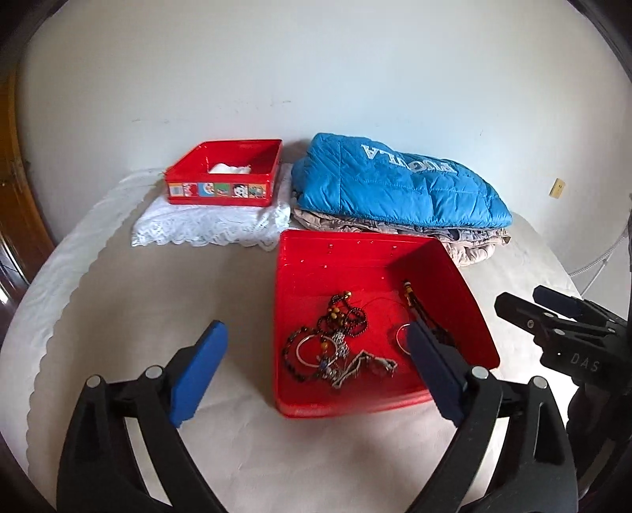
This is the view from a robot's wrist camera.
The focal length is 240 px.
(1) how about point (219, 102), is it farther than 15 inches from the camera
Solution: Yes
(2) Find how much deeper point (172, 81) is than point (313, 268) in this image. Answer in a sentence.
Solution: The gap is 2.6 inches.
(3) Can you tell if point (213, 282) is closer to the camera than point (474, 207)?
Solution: Yes
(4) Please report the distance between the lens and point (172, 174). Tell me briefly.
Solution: Around 15.9 inches.
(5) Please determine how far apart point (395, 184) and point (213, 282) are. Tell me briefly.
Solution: Straight line: 13.7 inches.
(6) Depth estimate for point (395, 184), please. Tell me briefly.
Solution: Roughly 16.2 inches from the viewpoint.
